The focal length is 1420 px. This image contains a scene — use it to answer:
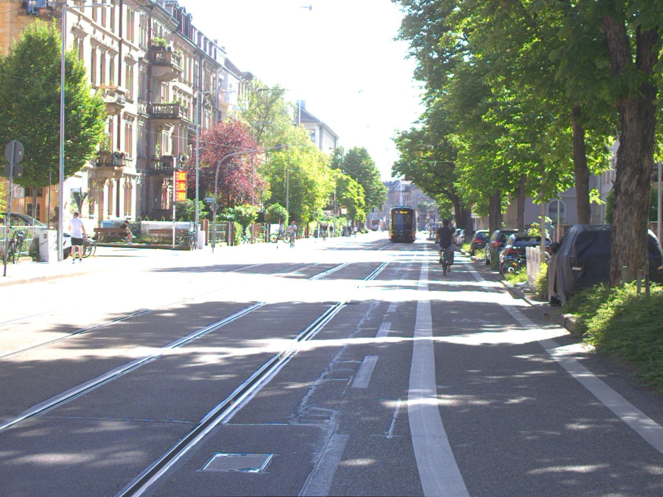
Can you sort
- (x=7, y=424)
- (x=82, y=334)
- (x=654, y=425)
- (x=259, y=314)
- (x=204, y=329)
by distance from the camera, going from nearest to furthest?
1. (x=7, y=424)
2. (x=654, y=425)
3. (x=82, y=334)
4. (x=204, y=329)
5. (x=259, y=314)

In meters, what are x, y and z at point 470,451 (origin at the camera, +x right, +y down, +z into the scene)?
(0.91, 1.33, 9.37)

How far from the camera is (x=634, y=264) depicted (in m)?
22.6

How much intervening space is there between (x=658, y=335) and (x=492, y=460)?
6.93 m

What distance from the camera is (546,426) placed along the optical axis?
1062 cm

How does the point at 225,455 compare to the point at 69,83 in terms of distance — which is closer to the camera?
the point at 225,455

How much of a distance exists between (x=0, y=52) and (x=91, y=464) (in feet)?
218

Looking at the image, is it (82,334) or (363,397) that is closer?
(363,397)

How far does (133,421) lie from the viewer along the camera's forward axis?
10525 millimetres

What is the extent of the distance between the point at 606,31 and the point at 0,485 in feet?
53.2

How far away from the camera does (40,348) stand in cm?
1552

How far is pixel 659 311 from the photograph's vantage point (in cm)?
1625

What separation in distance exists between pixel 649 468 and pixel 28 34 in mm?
65850

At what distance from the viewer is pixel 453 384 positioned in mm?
13071

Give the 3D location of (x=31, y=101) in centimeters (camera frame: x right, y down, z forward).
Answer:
(-1197, -584, 5645)

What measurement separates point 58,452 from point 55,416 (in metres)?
1.62

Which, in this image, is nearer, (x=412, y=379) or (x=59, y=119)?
(x=412, y=379)

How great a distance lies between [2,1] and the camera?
7176 cm

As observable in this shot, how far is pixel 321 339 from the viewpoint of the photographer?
17.6 meters

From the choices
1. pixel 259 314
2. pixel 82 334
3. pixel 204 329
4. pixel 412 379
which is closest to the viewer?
pixel 412 379

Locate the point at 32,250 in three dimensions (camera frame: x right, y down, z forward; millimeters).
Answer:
(-9251, 67, 43693)

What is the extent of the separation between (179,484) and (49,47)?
5213 cm

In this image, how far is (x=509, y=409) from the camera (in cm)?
1143
